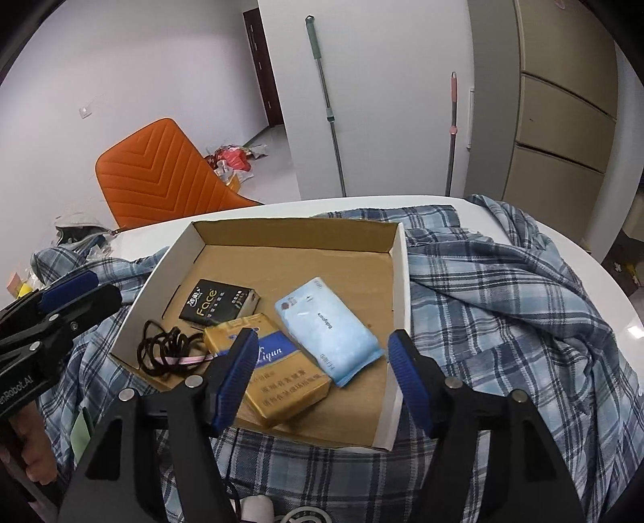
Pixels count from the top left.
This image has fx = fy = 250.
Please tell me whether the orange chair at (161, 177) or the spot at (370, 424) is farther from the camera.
the orange chair at (161, 177)
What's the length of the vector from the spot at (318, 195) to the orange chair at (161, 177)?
approx. 36.3 inches
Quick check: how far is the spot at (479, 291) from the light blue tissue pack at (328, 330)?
approx. 5.3 inches
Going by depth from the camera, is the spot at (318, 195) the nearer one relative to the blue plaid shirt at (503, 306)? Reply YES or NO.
NO
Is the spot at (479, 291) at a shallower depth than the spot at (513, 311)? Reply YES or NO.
NO
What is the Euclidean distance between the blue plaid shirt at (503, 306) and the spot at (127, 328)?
approx. 13.4 inches
